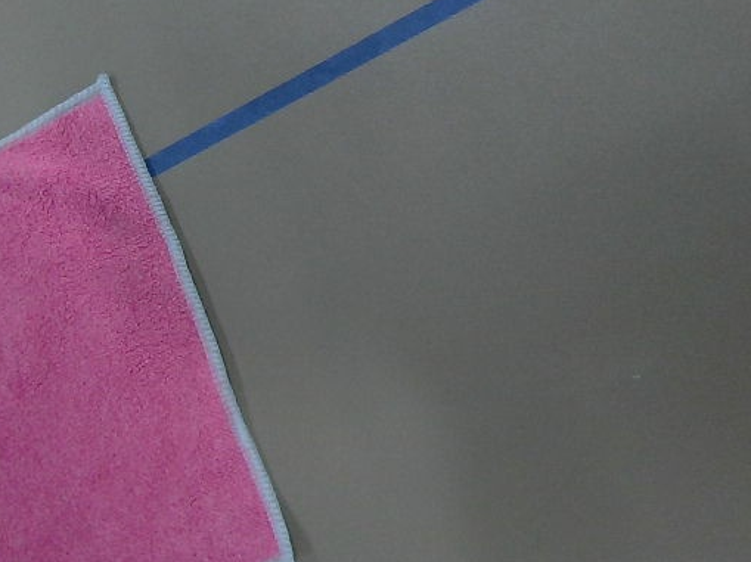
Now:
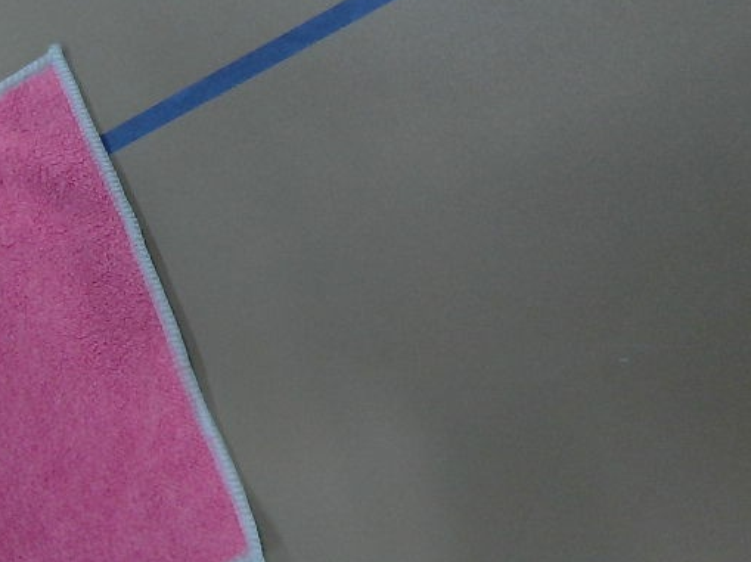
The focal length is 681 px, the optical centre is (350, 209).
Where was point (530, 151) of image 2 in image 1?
[548, 178]
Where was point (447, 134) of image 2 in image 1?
[469, 162]
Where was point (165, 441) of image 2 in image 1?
[204, 448]
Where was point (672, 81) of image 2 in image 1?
[684, 113]
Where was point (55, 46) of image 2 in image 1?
[103, 76]
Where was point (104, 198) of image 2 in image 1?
[147, 219]
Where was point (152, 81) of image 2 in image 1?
[192, 110]
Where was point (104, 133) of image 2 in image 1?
[148, 158]
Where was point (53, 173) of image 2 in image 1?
[102, 196]
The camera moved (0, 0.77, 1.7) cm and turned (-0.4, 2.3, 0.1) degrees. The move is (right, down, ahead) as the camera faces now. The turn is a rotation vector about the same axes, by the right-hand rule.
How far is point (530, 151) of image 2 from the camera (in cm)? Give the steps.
Same point in image 1: (548, 178)
Lens distortion: small
Corrected for the turn = (548, 178) rotated by (0.4, -2.3, -0.1) degrees = (519, 173)
Parallax in y = 173 − 151 = 22 px
Pixels from centre = 173 − 209 = -36 px
Depth = (focal length × move down − pixels from centre × move ahead) ÷ parallax = (681 × 0.77 − (-36) × 1.7) ÷ 22 = (524.37 − (-61.2)) ÷ 22 = 585.57 ÷ 22 = 26.6 cm
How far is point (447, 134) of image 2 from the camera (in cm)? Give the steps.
Same point in image 1: (469, 162)
Lens distortion: small
Corrected for the turn = (469, 162) rotated by (0.4, -2.3, -0.1) degrees = (441, 157)
Parallax in y = 157 − 134 = 23 px
Pixels from centre = 157 − 209 = -52 px
Depth = (focal length × move down − pixels from centre × move ahead) ÷ parallax = (681 × 0.77 − (-52) × 1.7) ÷ 23 = (524.37 − (-88.4)) ÷ 23 = 612.77 ÷ 23 = 26.6 cm
